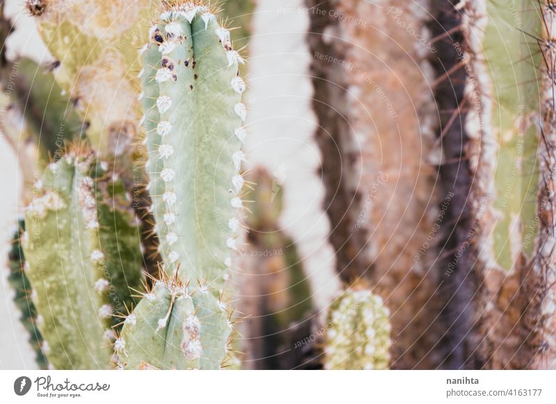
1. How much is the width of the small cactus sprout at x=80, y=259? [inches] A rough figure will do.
4 in
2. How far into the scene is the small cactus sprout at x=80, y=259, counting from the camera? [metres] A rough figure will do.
0.71 m
